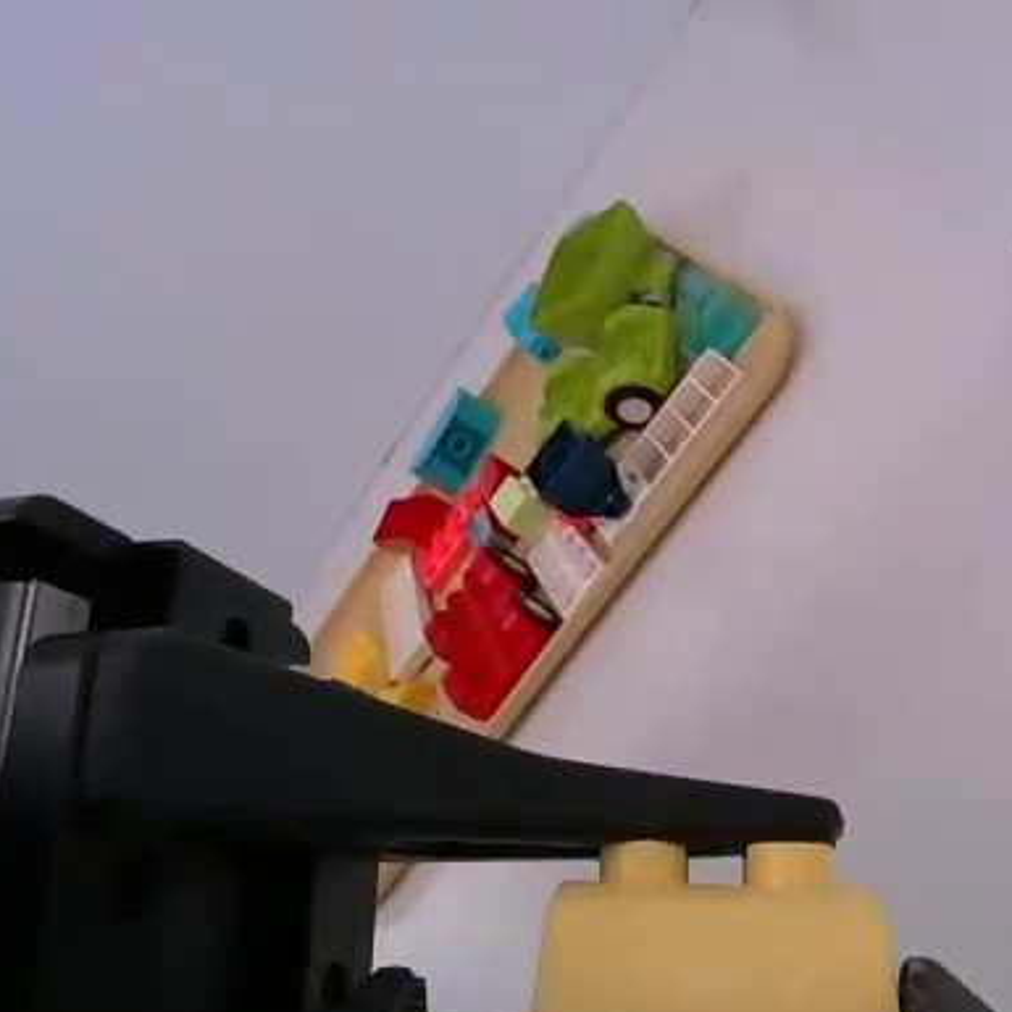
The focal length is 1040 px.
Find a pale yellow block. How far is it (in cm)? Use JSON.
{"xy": [690, 1000], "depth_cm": 9.1}
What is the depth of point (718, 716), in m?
0.39
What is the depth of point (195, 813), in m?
0.10
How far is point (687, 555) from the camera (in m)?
0.45
